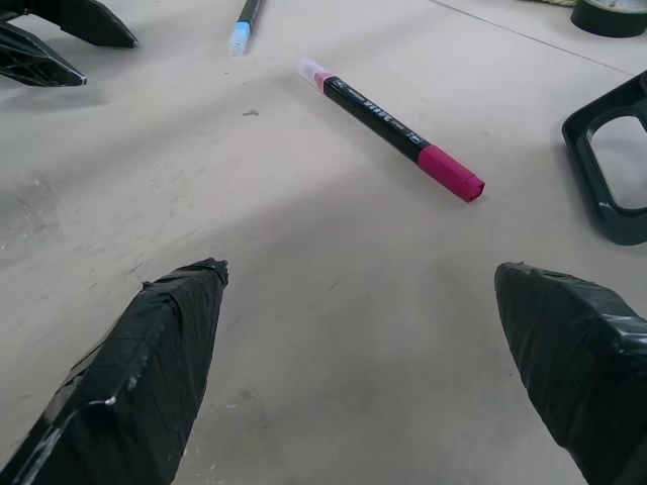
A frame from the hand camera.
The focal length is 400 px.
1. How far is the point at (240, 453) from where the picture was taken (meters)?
That's 0.111 meters.
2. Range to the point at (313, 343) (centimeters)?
I'd say 13.2 centimeters.
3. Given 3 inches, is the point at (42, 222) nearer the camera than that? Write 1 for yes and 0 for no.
0
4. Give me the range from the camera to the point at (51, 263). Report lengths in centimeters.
Roughly 16.0 centimeters.
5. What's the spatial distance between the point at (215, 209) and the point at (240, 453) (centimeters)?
Just about 10.2 centimeters.
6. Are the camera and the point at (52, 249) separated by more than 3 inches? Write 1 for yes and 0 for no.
1
